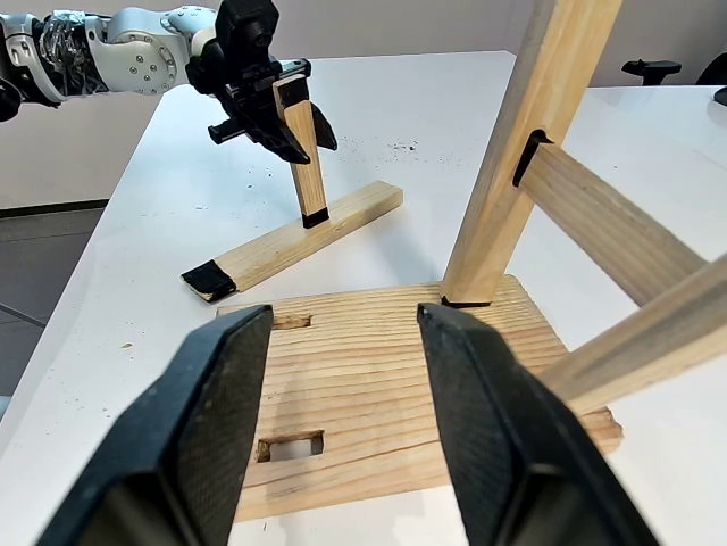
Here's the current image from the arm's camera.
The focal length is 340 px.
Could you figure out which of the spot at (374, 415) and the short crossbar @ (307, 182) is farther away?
short crossbar @ (307, 182)
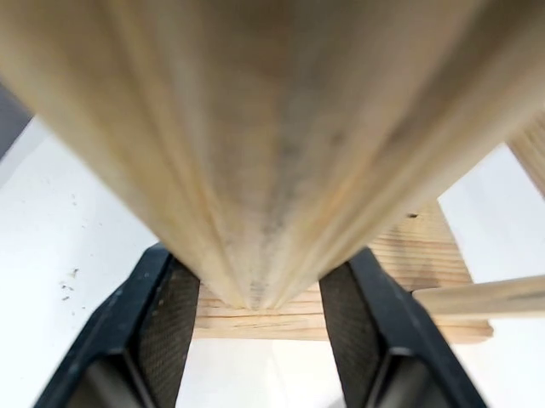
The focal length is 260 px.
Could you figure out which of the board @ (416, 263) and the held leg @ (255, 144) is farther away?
board
